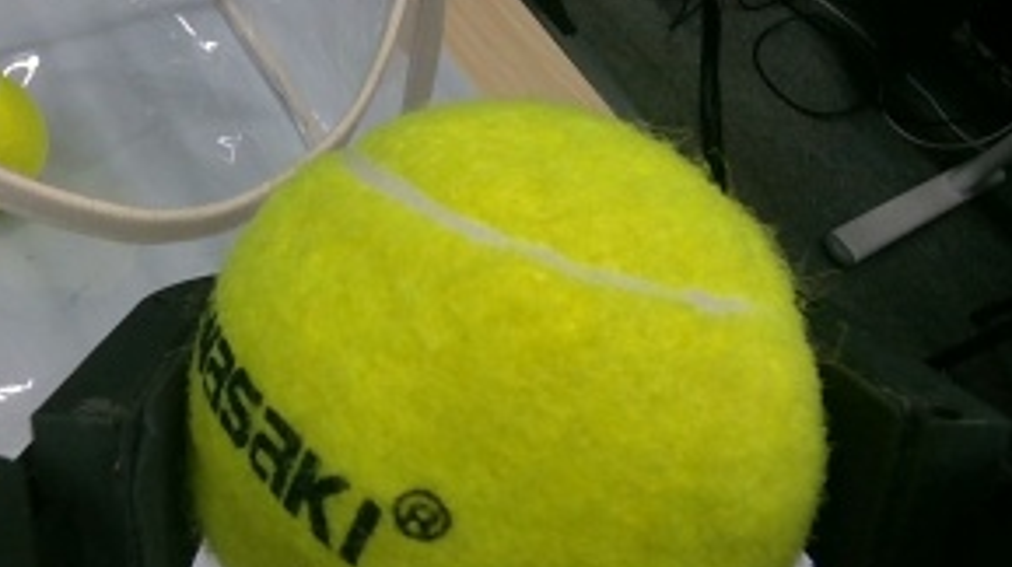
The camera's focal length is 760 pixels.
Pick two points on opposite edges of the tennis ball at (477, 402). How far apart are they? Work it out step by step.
True span ≈ 5.9 cm
Opposite edges: (190, 402), (821, 402)
Span in pixels = 821 - 190 = 631 px
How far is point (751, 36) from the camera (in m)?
1.57
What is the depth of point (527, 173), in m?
0.07
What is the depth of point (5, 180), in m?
0.14
